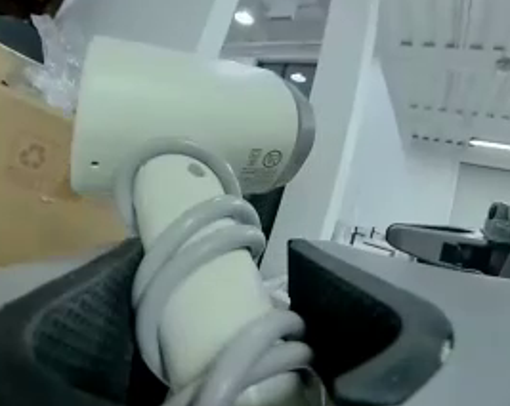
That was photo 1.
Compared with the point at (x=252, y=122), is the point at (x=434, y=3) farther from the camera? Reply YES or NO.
YES.

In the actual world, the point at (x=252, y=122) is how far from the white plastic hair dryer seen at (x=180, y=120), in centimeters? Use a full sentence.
In the real scene, the point at (x=252, y=122) and the white plastic hair dryer seen at (x=180, y=120) are separated by 3 cm, point to point.

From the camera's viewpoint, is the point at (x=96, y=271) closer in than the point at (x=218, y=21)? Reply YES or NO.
YES.

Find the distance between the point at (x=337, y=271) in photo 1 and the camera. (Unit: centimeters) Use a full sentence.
The depth at the point at (x=337, y=271) in photo 1 is 10 cm.

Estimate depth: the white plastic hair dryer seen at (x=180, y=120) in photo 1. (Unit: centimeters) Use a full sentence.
By my estimate, the white plastic hair dryer seen at (x=180, y=120) in photo 1 is 11 cm from the camera.

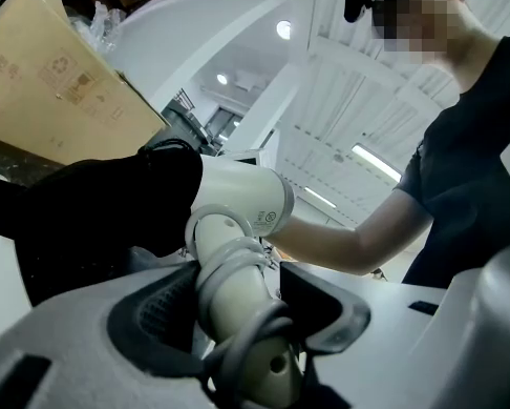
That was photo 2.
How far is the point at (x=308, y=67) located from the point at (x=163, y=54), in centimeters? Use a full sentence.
The straight-line distance between the point at (x=308, y=67) and the point at (x=163, y=54) is 164 cm.

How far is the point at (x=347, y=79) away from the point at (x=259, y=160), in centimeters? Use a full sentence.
A string stretched from the point at (x=347, y=79) to the point at (x=259, y=160) would measure 220 cm.

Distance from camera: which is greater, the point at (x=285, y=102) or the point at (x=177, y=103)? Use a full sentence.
Of the point at (x=285, y=102) and the point at (x=177, y=103), the more distant from the viewpoint is the point at (x=285, y=102).

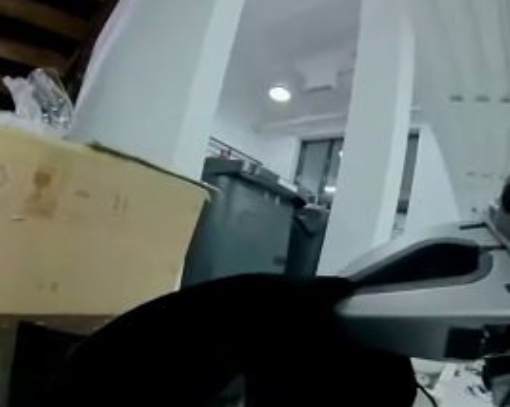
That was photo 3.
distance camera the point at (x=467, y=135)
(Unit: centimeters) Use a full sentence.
The z-distance from the camera to the point at (x=467, y=135) is 295 cm.

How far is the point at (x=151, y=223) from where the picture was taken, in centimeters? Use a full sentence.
The point at (x=151, y=223) is at a depth of 47 cm.

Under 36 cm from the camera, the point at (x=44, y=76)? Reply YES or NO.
NO.

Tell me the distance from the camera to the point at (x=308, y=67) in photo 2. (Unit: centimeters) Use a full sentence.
The camera sees the point at (x=308, y=67) in photo 2 at a depth of 141 cm.

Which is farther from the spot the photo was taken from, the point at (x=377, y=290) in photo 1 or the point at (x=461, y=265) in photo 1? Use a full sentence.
In terms of distance to the camera, between the point at (x=377, y=290) in photo 1 and the point at (x=461, y=265) in photo 1 the larger belongs to the point at (x=461, y=265) in photo 1.

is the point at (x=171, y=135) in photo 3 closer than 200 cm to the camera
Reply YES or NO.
YES.

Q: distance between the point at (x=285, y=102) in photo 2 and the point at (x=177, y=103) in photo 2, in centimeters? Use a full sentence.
From the point at (x=285, y=102) in photo 2 to the point at (x=177, y=103) in photo 2 it is 113 cm.

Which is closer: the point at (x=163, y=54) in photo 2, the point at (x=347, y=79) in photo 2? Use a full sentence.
When the point at (x=163, y=54) in photo 2 and the point at (x=347, y=79) in photo 2 are compared by distance to the camera, the closer is the point at (x=163, y=54) in photo 2.

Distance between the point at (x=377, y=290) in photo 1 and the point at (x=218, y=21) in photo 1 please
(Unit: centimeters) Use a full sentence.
The straight-line distance between the point at (x=377, y=290) in photo 1 and the point at (x=218, y=21) in photo 1 is 88 cm.

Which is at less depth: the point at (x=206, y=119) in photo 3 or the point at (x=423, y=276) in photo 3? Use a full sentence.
Of the point at (x=206, y=119) in photo 3 and the point at (x=423, y=276) in photo 3, the camera is closer to the point at (x=423, y=276) in photo 3.

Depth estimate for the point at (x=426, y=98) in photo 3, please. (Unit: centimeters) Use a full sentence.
Measured from the camera, the point at (x=426, y=98) in photo 3 is 269 cm away.

